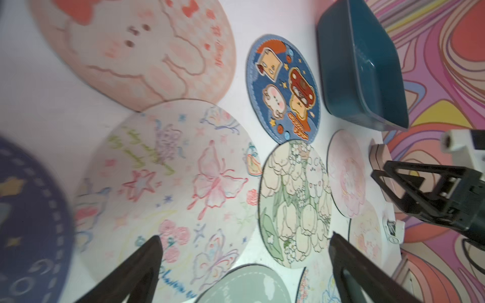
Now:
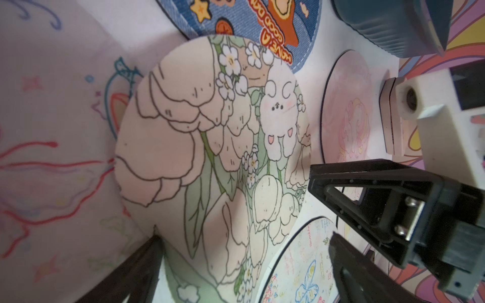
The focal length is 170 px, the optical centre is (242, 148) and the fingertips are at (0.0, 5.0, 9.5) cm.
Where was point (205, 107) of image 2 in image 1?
[284, 167]
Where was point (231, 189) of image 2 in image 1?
[288, 201]
